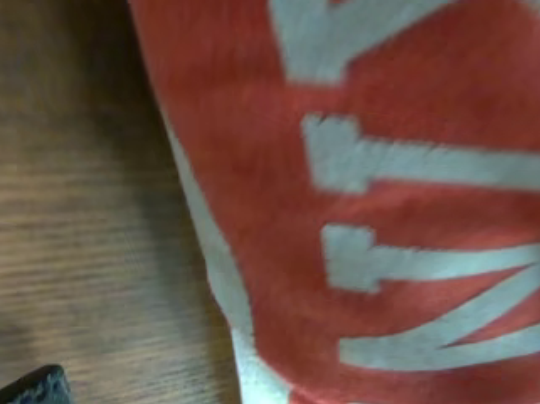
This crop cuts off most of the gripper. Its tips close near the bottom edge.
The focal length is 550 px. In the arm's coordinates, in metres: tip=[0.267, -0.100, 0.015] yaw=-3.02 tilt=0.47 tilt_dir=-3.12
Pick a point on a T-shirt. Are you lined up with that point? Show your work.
T-shirt: at (517, 98)
Spot straight below the gripper: (335, 392)
Gap right in the image ≈ 0.012 m
Gap up in the image ≈ 0.057 m
Image right, in the arm's axes = (cos(yaw), sin(yaw)) = (cos(-3.02), sin(-3.02)) = (-0.993, -0.121)
Image up, in the arm's axes = (-sin(yaw), cos(yaw)) = (0.121, -0.993)
Move = gap right × image right + gap up × image up = 0.012 × (-0.993, -0.121) + 0.057 × (0.121, -0.993) = (-0.005, -0.058) m
Target = tip + move = (0.267, -0.100) + (-0.005, -0.058) = (0.262, -0.158) m
Length of the move = √((-0.005)² + (-0.058)²) = 0.058 m
Lined up (within 0.02 m)? 0.058 ≥ 0.02, so no
